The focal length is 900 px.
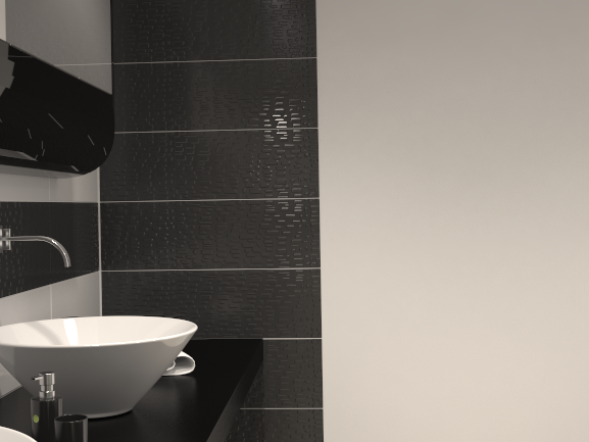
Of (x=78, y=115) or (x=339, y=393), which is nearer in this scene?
(x=78, y=115)

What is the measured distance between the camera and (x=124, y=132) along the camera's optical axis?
3.65 metres

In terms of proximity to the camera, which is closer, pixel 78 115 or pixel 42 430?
pixel 42 430

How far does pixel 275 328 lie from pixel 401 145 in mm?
886

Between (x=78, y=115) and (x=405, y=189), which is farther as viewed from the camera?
(x=405, y=189)

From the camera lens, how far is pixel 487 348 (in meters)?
3.60

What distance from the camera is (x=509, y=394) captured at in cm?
360

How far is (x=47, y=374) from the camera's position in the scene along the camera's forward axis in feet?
5.81

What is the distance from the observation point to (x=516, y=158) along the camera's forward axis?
358cm

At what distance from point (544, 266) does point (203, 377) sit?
4.95ft

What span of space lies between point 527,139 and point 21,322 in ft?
6.67

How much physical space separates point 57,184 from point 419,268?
1.44 meters

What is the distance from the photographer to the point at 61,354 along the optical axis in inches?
82.8

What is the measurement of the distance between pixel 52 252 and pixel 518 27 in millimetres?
1978

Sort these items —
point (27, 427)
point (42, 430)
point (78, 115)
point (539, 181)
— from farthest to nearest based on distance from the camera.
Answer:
point (539, 181), point (78, 115), point (27, 427), point (42, 430)

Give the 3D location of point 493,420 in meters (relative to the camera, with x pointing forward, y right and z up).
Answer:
(3.60, 0.78, -0.79)

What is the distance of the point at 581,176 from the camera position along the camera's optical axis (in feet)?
11.7

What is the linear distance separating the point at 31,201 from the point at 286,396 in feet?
4.45

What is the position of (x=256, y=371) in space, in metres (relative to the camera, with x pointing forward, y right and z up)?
(3.33, -0.14, -0.55)

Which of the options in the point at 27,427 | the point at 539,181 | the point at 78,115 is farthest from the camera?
the point at 539,181

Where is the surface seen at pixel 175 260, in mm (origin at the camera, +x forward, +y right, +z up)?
(3645, -483, -161)

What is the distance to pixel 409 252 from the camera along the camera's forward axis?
142 inches

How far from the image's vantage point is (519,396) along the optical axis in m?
3.59
